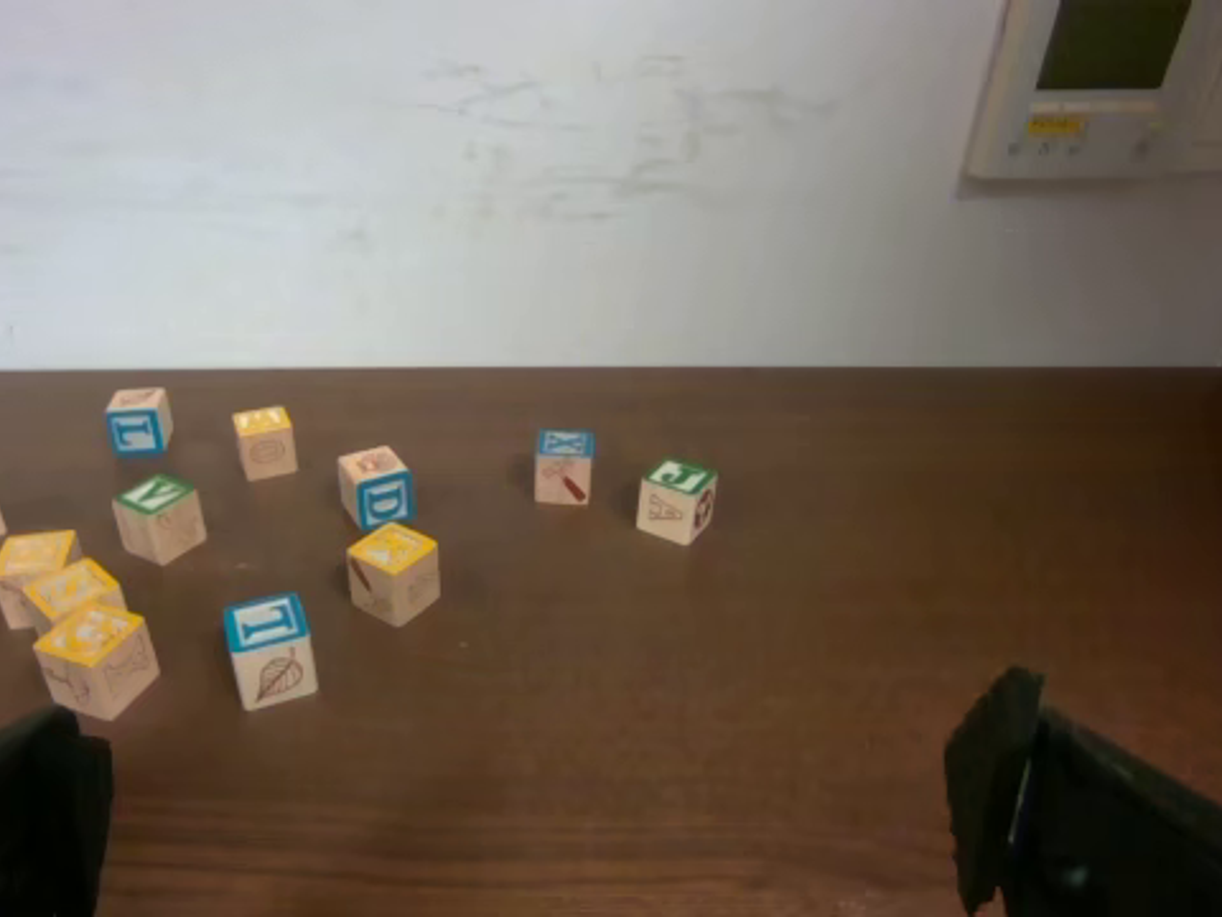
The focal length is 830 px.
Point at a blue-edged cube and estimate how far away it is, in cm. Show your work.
Position in the image: (138, 406)
Edge pixels: (136, 391), (141, 455)
Size in the image = sqrt((141 - 136)**2 + (455 - 391)**2) = 64 px
Physical size ~ 3.9 cm
Distance = focal length * physical size / size in the image = 830 * 3.9 / 64 = 50.6 cm
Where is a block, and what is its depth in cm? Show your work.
Position in the image: (271, 638)
Edge pixels: (258, 599), (284, 701)
Size in the image = sqrt((284 - 258)**2 + (701 - 599)**2) = 105 px
Physical size ~ 4.2 cm
Distance = focal length * physical size / size in the image = 830 * 4.2 / 105 = 33.2 cm
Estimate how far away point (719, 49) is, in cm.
52.1
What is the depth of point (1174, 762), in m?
0.304
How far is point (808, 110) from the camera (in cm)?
54.0
